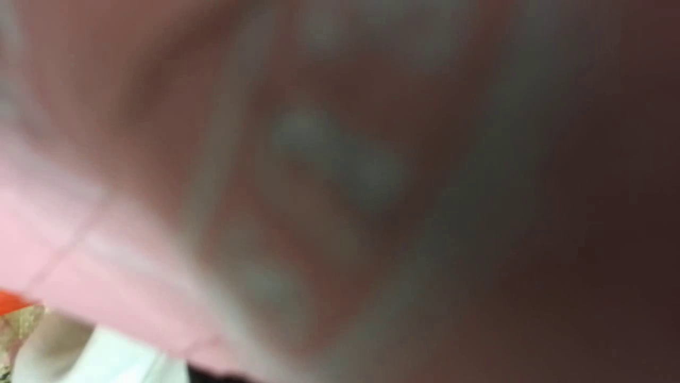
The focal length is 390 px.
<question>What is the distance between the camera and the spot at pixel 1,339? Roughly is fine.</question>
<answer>9 inches.</answer>
